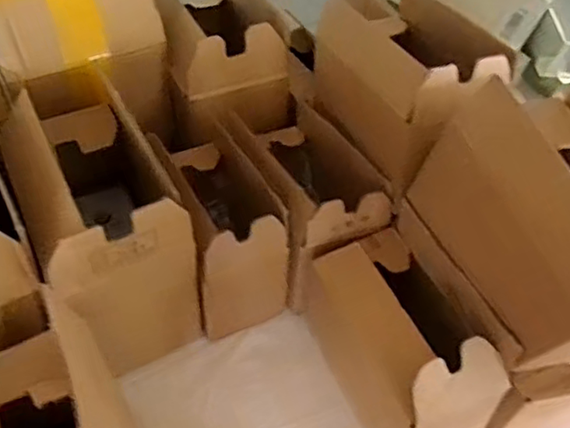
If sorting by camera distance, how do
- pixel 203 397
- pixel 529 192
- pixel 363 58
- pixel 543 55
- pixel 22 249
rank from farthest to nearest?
1. pixel 543 55
2. pixel 203 397
3. pixel 363 58
4. pixel 22 249
5. pixel 529 192

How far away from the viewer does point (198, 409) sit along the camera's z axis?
0.608 m

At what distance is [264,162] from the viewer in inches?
23.07

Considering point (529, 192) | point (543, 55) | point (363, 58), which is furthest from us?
point (543, 55)

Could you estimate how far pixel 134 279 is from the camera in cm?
50.1

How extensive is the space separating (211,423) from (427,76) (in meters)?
0.400

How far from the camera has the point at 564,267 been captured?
39.2cm

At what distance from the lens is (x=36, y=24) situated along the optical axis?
1.963 ft

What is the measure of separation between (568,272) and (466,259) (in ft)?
0.338

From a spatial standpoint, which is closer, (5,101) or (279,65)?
(5,101)

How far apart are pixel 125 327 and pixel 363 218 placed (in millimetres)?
248

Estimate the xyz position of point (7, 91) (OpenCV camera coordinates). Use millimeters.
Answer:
(-295, -130, 597)

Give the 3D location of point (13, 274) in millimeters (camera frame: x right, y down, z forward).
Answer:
(-224, 50, 464)

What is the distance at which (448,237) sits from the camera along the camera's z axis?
0.504 m

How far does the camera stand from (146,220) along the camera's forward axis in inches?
18.00

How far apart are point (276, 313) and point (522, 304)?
0.274 m

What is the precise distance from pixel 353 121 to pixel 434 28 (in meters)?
0.115

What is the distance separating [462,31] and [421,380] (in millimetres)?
312

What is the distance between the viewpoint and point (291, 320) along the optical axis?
0.642m

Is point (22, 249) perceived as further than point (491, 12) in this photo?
No

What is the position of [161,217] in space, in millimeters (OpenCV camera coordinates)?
(-99, 3, 464)

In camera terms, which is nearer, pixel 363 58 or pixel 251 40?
pixel 363 58

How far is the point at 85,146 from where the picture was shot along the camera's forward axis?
0.593 meters
